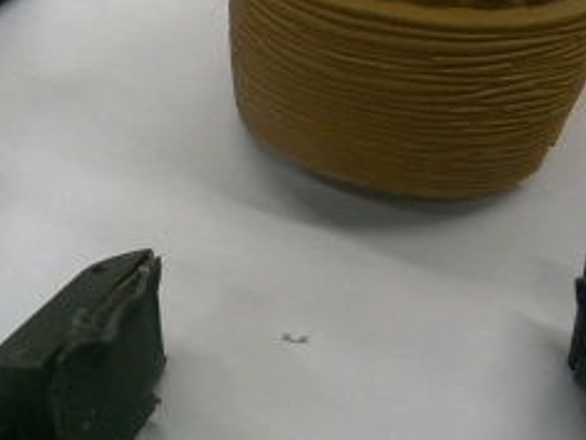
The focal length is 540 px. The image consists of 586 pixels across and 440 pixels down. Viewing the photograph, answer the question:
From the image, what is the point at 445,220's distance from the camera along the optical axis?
0.123 m

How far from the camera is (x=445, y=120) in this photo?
10.2 centimetres

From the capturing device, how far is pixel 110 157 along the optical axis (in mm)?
142

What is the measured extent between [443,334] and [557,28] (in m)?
0.060

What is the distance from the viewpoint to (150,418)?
9.6 centimetres

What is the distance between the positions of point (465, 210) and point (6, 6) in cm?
17.3

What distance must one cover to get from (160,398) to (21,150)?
0.084 meters

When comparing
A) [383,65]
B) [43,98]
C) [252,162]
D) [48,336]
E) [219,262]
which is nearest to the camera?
[48,336]

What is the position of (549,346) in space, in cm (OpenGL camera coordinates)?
(5.0, -2.5, -10.1)

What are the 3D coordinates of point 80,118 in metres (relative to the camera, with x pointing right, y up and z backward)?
(-0.058, 0.028, -0.153)

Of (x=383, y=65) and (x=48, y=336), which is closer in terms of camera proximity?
(x=48, y=336)

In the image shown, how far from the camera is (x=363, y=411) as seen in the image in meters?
0.095

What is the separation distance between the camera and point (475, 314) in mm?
106

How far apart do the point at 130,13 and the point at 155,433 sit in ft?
0.480

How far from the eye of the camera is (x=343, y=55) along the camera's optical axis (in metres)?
0.100

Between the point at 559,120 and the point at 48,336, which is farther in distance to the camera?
the point at 559,120

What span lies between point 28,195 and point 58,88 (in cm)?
4.3

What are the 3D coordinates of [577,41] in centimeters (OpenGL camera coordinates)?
(5.3, 3.3, -9.9)

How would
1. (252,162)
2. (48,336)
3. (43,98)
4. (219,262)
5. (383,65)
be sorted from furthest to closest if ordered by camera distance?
(43,98)
(252,162)
(219,262)
(383,65)
(48,336)

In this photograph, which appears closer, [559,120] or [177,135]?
[559,120]

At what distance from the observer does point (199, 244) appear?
0.399ft

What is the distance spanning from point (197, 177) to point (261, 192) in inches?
0.68

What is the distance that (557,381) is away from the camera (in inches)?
3.78
